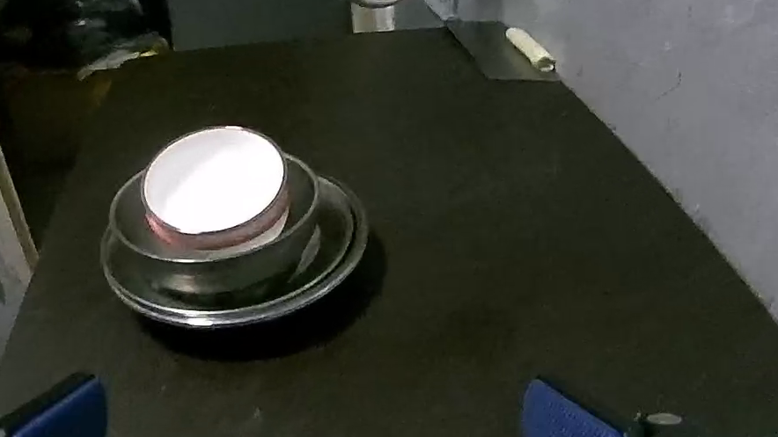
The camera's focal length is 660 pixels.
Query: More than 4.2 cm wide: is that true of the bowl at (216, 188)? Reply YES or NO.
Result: YES.
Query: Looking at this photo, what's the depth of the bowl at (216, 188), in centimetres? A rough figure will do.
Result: Approximately 38 cm.
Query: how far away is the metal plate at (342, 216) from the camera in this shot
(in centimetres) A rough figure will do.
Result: Approximately 41 cm.
